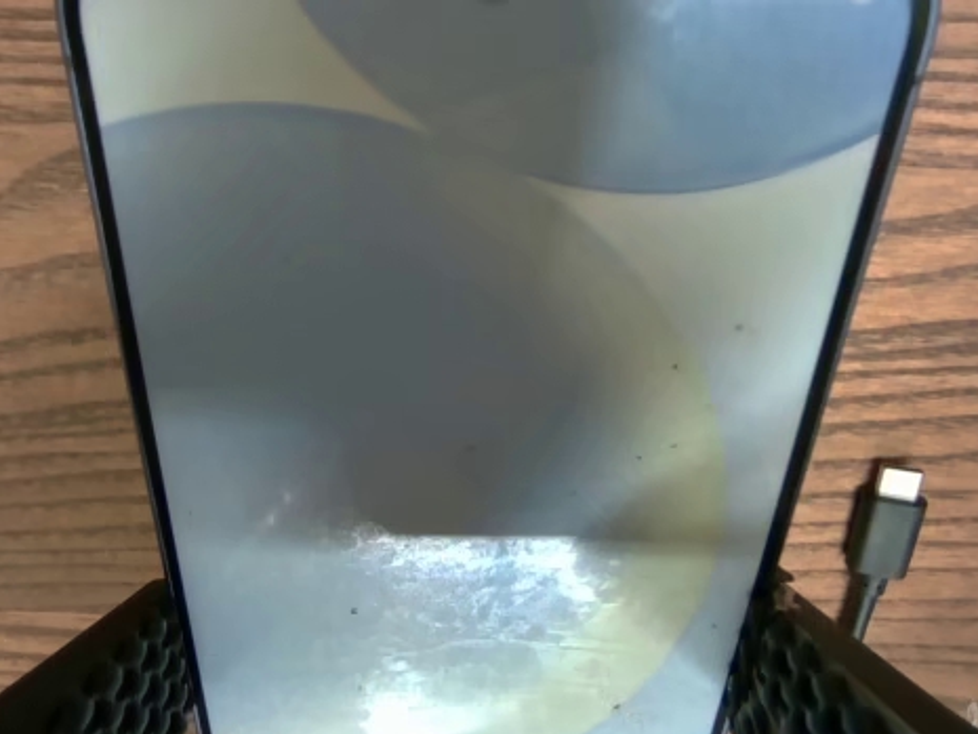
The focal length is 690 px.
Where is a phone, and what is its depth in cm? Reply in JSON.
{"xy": [486, 219], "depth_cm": 6.4}
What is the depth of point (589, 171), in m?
0.062
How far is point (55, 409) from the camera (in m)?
0.153
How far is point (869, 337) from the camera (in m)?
0.139
